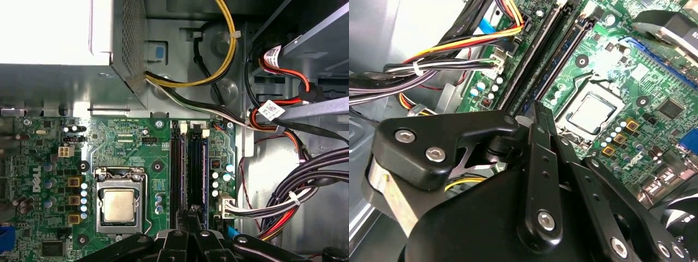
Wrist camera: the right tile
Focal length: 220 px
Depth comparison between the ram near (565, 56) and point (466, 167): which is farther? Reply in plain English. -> Comparing the ram near (565, 56) with point (466, 167), the object at greater depth is the ram near (565, 56).
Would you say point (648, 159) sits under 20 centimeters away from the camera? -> Nope.
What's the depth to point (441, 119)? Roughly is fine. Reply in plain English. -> By my estimate, point (441, 119) is 9 centimeters from the camera.
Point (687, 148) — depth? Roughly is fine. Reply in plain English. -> From where the picture was taken, point (687, 148) is about 23 centimeters away.
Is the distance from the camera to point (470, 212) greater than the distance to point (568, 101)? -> Nope.
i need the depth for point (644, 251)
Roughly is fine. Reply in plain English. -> In camera coordinates, point (644, 251) has a depth of 8 centimeters.
